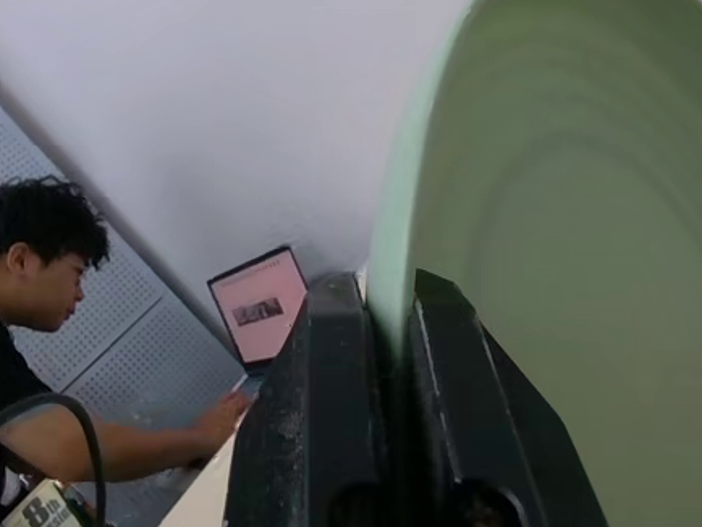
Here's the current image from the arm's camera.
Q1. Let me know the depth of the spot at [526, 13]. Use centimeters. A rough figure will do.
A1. Roughly 14 centimeters from the viewpoint.

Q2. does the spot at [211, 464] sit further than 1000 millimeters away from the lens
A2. No

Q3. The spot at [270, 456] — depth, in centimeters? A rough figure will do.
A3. That's 6 centimeters.

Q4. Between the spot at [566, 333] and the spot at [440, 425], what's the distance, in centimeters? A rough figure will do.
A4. My estimate is 9 centimeters.

